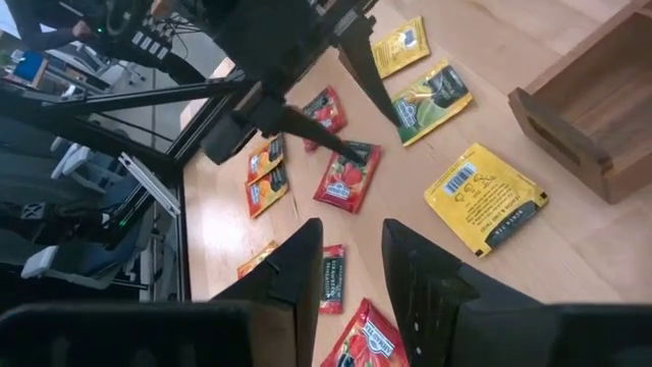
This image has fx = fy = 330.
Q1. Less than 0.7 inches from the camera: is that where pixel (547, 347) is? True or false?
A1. false

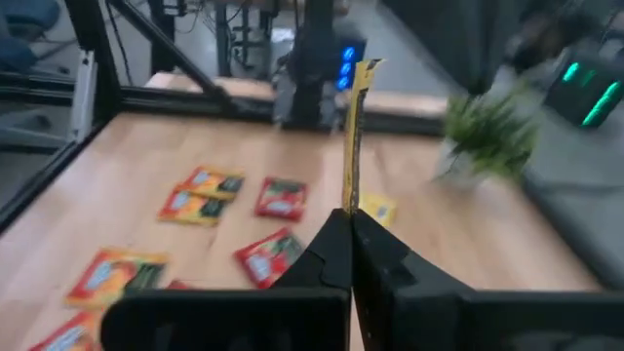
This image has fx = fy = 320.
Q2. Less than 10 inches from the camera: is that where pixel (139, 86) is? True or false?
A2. false

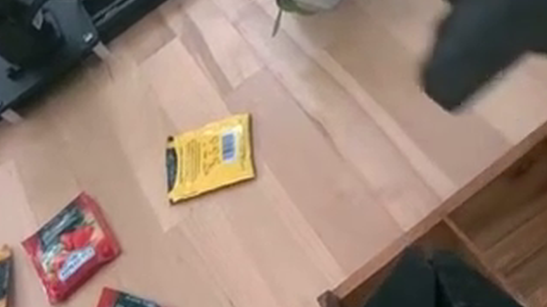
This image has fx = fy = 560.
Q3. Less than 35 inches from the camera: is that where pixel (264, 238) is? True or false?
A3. true

